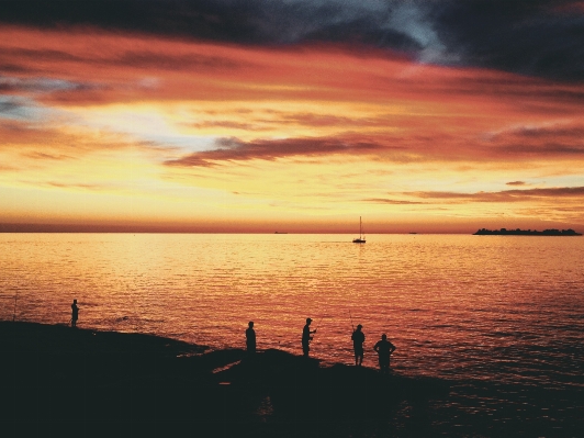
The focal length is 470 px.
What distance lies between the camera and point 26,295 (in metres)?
61.0

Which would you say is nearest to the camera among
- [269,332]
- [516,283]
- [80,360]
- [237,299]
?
[80,360]

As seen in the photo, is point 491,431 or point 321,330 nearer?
point 491,431

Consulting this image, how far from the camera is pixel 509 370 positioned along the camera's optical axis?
91.8ft

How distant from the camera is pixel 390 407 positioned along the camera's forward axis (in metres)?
21.0

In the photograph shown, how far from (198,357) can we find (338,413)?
958cm

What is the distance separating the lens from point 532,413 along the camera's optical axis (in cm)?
2118

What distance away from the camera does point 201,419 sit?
17.9 metres

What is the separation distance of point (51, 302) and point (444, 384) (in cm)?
4881

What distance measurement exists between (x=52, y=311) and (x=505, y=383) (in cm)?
4507

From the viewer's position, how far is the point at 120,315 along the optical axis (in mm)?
48589

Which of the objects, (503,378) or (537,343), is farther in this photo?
(537,343)

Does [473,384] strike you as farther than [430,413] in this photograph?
Yes

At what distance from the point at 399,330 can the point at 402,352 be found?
8.19 meters

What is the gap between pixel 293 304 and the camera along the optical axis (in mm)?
56370

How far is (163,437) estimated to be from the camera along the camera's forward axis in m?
16.3

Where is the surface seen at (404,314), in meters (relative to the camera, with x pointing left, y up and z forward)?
(-11.89, -10.12, 49.52)

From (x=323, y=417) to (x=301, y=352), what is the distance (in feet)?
43.6

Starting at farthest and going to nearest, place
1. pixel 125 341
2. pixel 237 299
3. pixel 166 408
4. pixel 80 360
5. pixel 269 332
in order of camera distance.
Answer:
pixel 237 299, pixel 269 332, pixel 125 341, pixel 80 360, pixel 166 408

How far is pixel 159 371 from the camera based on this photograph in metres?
23.1

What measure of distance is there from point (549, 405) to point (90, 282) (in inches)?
2835

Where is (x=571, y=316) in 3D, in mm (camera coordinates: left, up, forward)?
(-27480, -9633, 46024)

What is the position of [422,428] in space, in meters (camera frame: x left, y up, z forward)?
(-5.30, -8.55, 19.07)
